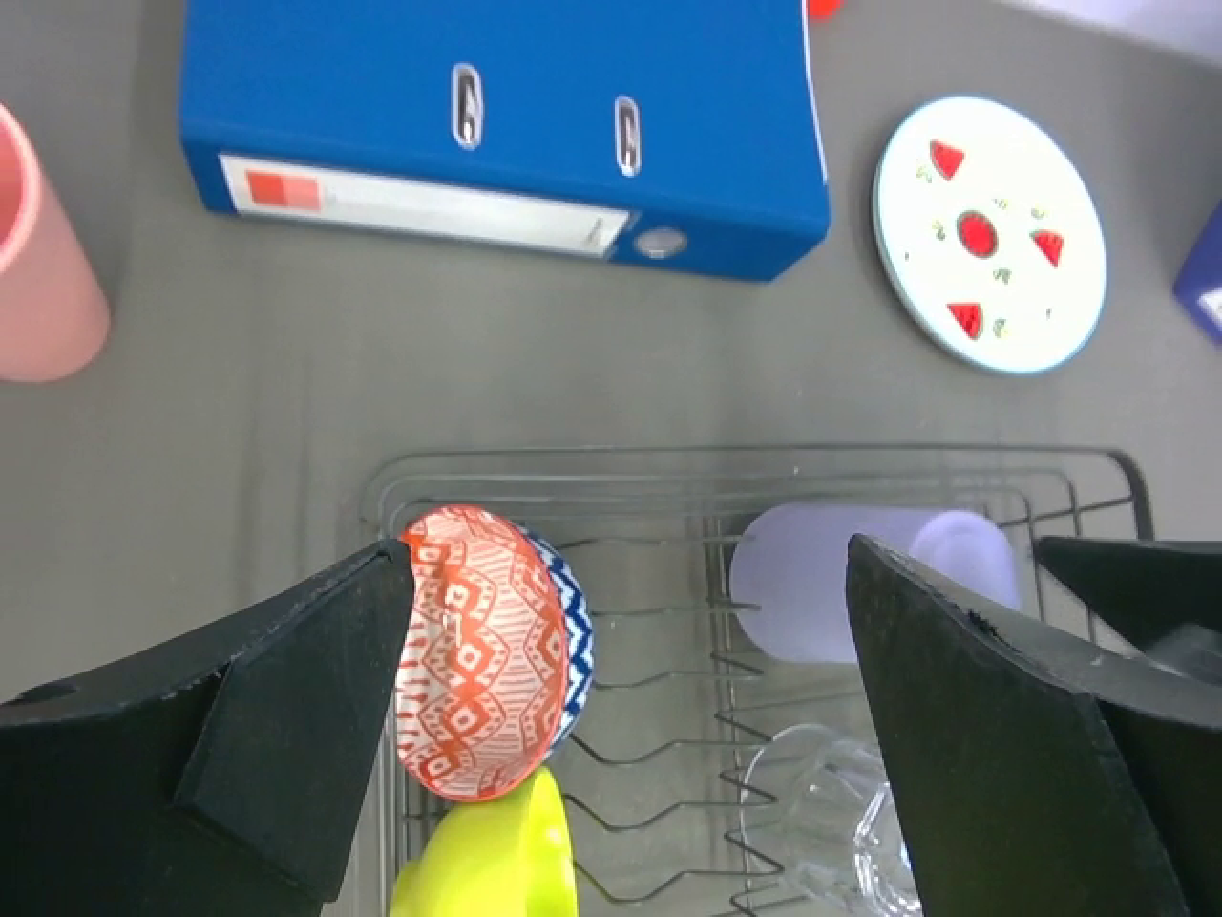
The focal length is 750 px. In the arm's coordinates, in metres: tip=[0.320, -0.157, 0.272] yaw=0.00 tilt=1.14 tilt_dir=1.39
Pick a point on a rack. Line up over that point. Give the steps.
Rack: at (646, 524)
Where the gripper would land: (492, 594)
Offset right in the picture ≈ 0.104 m
Offset up in the picture ≈ 0.046 m
Picture right, in the arm's axes = (cos(yaw), sin(yaw)) = (cos(0.00), sin(0.00)) = (1.000, 0.000)
Picture up, in the arm's axes = (-sin(yaw), cos(yaw)) = (0.000, 1.000)
Move = offset right × picture right + offset up × picture up = 0.104 × (1.000, 0.000) + 0.046 × (0.000, 1.000) = (0.104, 0.046) m
Target = tip + move = (0.320, -0.157) + (0.104, 0.046) = (0.424, -0.111) m
Distance to move = √(0.104² + 0.046²) = 0.114 m
Lined up to begin with (within 0.02 m)? 0.114 ≥ 0.02, so no
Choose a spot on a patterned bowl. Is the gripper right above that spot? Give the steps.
Patterned bowl: at (482, 682)
Where the gripper would land: (492, 594)
Offset right in the picture ≈ -0.002 m
Offset up in the picture ≈ -0.033 m
Picture right, in the arm's axes = (cos(yaw), sin(yaw)) = (cos(0.00), sin(0.00)) = (1.000, 0.000)
Picture up, in the arm's axes = (-sin(yaw), cos(yaw)) = (0.000, 1.000)
Move = offset right × picture right + offset up × picture up = -0.002 × (1.000, 0.000) + (-0.033) × (0.000, 1.000) = (-0.002, -0.033) m
Target = tip + move = (0.320, -0.157) + (-0.002, -0.033) = (0.318, -0.190) m
Distance to move = √((-0.002)² + (-0.033)²) = 0.033 m
Lined up (within 0.02 m)? 0.033 ≥ 0.02, so no
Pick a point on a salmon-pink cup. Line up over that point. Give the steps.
Salmon-pink cup: at (52, 304)
Where the gripper would land: (492, 594)
Offset right in the picture ≈ -0.165 m
Offset up in the picture ≈ 0.103 m
Picture right, in the arm's axes = (cos(yaw), sin(yaw)) = (cos(0.00), sin(0.00)) = (1.000, 0.000)
Picture up, in the arm's axes = (-sin(yaw), cos(yaw)) = (0.000, 1.000)
Move = offset right × picture right + offset up × picture up = -0.165 × (1.000, 0.000) + 0.103 × (0.000, 1.000) = (-0.165, 0.103) m
Target = tip + move = (0.320, -0.157) + (-0.165, 0.103) = (0.155, -0.054) m
Distance to move = √((-0.165)² + 0.103²) = 0.195 m
Lined up to begin with (within 0.02 m)? 0.195 ≥ 0.02, so no
